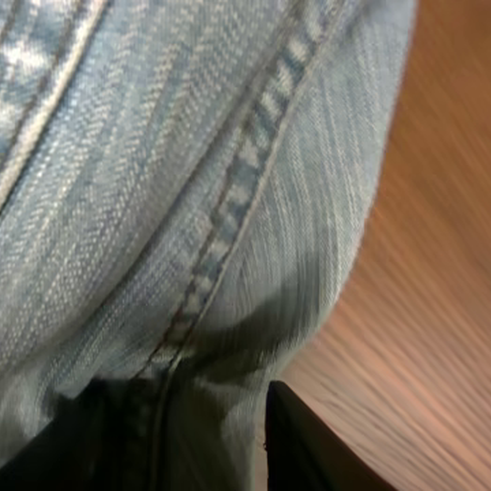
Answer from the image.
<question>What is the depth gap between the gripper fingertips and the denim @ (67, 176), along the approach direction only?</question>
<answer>0.9 in</answer>
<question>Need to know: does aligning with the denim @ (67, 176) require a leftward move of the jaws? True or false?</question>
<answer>true</answer>
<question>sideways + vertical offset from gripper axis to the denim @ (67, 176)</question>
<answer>1.0 in to the left; 1.7 in up</answer>
